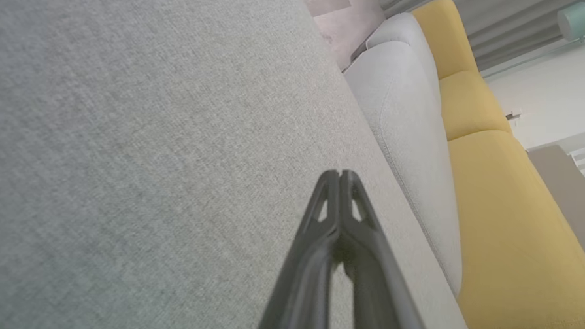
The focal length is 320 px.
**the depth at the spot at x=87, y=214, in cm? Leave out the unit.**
12.4

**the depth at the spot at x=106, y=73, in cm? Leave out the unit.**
14.2

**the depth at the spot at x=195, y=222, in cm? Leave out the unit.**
15.5

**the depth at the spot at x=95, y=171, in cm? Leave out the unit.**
12.9

